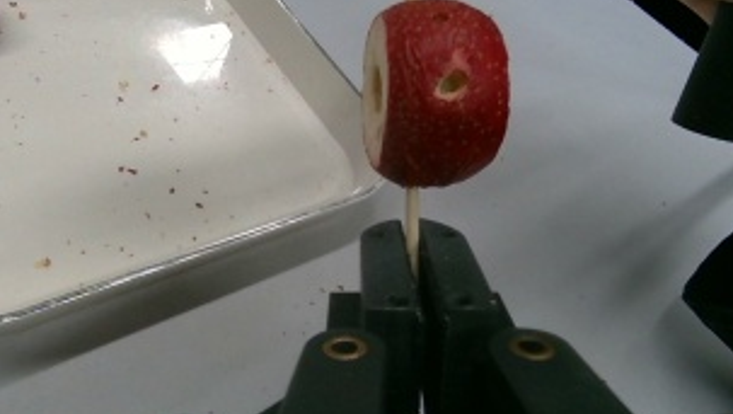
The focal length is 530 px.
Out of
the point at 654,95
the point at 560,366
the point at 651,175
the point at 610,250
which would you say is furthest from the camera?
the point at 654,95

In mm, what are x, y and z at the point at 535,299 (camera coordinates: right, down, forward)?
(60, 33, 185)

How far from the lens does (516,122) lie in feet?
0.834

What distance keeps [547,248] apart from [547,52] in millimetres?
156

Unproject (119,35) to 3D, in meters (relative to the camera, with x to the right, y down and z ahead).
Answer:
(-0.090, -0.063, 0.192)

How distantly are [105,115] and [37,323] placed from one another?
7.4 cm

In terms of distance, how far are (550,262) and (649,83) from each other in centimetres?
19.9

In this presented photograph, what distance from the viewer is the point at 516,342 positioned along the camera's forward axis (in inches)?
2.69

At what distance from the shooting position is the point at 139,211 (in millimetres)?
149

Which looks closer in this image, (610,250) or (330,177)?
(330,177)

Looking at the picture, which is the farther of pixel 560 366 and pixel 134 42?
pixel 134 42

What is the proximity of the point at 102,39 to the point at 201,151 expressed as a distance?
6.0cm

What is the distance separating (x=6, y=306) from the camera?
0.120 metres

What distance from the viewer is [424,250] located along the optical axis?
0.296ft

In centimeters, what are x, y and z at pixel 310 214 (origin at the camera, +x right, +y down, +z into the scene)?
(-1.6, 0.2, 15.0)

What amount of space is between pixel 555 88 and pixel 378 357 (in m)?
0.258

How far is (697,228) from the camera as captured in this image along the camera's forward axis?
249 mm

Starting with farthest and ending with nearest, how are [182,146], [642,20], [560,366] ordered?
[642,20]
[182,146]
[560,366]

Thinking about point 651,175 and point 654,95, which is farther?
point 654,95

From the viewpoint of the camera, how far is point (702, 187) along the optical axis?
0.276 m

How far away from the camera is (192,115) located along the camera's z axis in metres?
0.180

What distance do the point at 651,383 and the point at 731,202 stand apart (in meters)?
0.148

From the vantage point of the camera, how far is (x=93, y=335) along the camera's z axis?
126 millimetres
